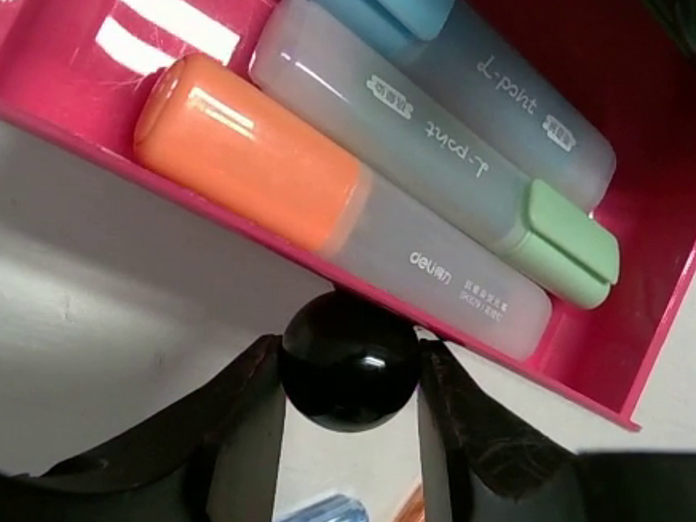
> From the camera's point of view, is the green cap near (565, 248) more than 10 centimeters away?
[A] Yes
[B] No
A
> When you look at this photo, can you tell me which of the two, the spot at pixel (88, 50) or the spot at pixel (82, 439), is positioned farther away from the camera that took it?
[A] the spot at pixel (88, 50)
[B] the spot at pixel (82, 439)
B
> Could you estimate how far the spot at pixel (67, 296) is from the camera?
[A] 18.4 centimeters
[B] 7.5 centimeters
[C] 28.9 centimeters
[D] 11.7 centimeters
A
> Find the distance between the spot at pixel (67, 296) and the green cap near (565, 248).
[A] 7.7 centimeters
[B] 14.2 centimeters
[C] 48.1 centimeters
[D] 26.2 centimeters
B
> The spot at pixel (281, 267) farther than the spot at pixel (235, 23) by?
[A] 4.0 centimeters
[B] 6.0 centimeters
B
